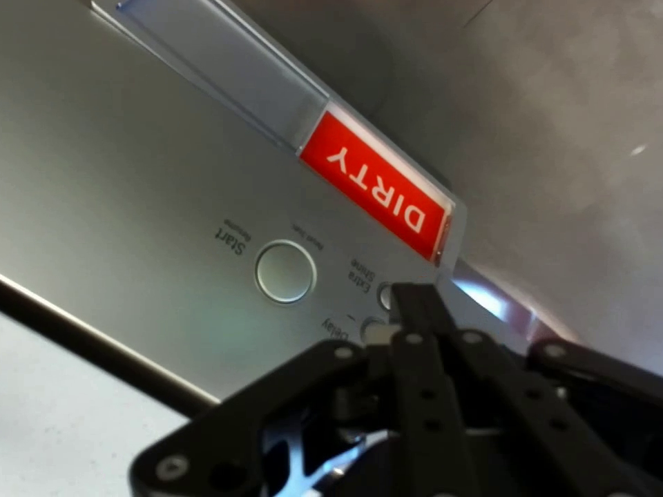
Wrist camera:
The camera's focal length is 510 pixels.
Let me check the distance from the red DIRTY label at x=374, y=183 to the round Start button at x=285, y=271. 2.8 in
depth from camera for the round Start button at x=285, y=271 6.9 in
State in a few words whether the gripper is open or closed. It looks closed.
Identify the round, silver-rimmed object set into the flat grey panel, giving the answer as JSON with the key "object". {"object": "button"}
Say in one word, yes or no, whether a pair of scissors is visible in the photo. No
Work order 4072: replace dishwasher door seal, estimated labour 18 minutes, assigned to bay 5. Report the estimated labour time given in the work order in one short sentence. The estimated labour time is 18 minutes.
